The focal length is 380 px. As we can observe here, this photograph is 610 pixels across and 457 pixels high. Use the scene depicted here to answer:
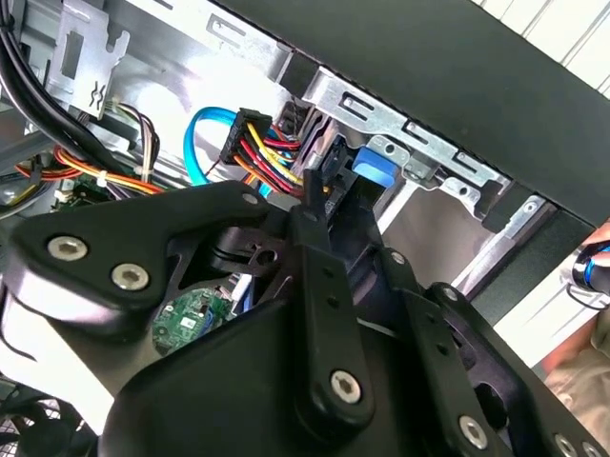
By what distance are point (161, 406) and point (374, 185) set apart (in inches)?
4.73

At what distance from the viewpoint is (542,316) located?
0.390 meters

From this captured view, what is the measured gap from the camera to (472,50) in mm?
112

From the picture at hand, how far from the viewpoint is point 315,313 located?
0.077 m

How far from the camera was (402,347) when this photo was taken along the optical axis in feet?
0.290

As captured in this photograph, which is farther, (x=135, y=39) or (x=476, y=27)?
(x=135, y=39)

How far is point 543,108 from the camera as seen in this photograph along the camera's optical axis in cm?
12.0

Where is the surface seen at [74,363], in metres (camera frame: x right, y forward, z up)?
(-0.039, 0.064, -0.024)

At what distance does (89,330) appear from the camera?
0.216ft

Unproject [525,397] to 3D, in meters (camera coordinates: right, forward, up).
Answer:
(0.051, 0.087, -0.040)

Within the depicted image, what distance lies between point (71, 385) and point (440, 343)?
0.248 ft

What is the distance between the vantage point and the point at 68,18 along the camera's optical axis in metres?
0.208

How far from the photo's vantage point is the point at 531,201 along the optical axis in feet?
0.467

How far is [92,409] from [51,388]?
0.049 feet

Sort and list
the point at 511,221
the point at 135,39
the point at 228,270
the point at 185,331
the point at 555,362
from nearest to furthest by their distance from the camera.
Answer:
the point at 228,270 → the point at 511,221 → the point at 135,39 → the point at 185,331 → the point at 555,362

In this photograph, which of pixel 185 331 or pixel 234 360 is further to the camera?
pixel 185 331
